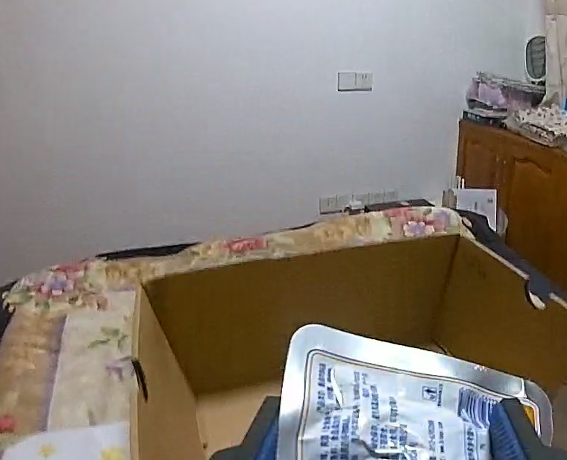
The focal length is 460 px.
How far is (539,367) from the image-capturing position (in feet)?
1.004

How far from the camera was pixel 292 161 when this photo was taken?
2.118 metres

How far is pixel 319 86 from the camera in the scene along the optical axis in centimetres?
201.7

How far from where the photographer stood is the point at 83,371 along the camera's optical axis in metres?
0.826

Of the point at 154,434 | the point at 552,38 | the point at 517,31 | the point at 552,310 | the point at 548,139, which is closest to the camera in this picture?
the point at 154,434

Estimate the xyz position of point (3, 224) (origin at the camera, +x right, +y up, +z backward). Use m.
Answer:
(-1.334, 0.075, -1.866)

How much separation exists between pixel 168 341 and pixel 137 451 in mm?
185

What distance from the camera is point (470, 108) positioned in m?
2.161

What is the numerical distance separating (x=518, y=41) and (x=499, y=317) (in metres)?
2.314

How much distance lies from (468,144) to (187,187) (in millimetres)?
1384

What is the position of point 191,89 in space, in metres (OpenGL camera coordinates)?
(-0.416, 0.604, -1.891)

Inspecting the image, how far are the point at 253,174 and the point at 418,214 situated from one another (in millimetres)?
891

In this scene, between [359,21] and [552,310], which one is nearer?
[552,310]

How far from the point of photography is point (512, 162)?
1.837 metres

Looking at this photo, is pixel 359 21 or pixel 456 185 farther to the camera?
pixel 456 185

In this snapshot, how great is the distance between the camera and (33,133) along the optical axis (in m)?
1.776

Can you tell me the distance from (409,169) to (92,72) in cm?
159.8

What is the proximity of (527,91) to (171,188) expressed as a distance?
5.587 feet

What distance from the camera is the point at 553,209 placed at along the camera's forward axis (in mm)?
1610

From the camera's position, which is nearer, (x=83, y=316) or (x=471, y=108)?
(x=83, y=316)

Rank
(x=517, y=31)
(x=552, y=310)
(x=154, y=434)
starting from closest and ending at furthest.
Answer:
(x=154, y=434), (x=552, y=310), (x=517, y=31)

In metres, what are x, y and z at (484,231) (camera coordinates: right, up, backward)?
(0.631, 0.004, -1.353)

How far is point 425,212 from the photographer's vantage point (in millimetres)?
1459
